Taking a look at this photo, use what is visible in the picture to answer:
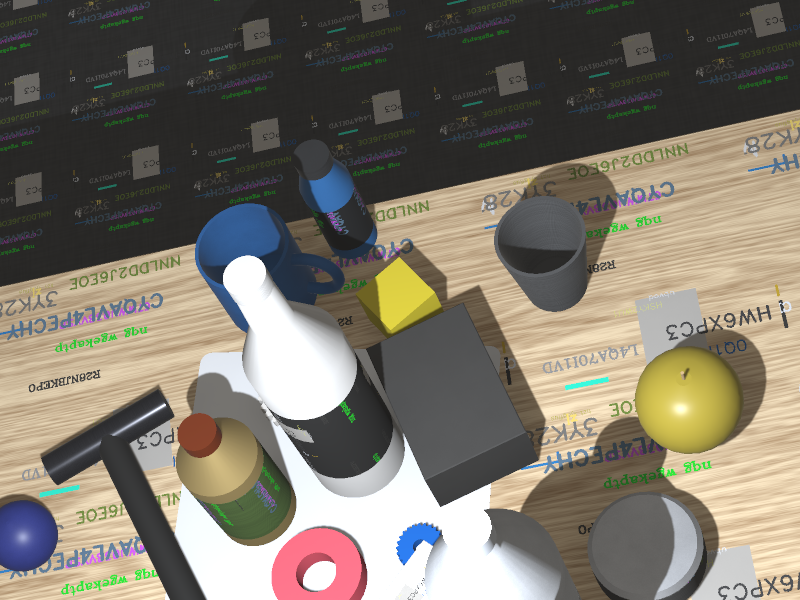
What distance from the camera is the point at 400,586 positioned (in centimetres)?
142.5

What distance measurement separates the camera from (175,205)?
111.78 inches

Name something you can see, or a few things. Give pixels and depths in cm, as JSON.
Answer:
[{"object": "box", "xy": [451, 405], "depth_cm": 151.2}, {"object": "cup", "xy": [544, 249], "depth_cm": 160.1}]

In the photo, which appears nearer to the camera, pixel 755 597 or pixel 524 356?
pixel 755 597

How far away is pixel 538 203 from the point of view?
155.5 cm

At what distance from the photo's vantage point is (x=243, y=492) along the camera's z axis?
1.478 m

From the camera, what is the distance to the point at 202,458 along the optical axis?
4.767ft

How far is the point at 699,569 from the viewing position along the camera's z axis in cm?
143.8

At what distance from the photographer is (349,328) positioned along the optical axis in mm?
1630

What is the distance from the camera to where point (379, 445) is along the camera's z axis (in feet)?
4.954

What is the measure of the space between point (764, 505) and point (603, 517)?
0.400 ft

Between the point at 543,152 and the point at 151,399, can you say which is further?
the point at 543,152

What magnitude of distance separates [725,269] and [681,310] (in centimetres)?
4.9

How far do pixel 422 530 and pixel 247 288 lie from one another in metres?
0.303

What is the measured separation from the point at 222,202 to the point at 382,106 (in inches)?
10.49

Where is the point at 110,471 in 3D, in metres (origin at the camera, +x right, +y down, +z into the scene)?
(-0.233, 0.138, 1.597)

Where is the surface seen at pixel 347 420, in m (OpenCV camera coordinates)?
(-0.038, 0.088, 1.450)
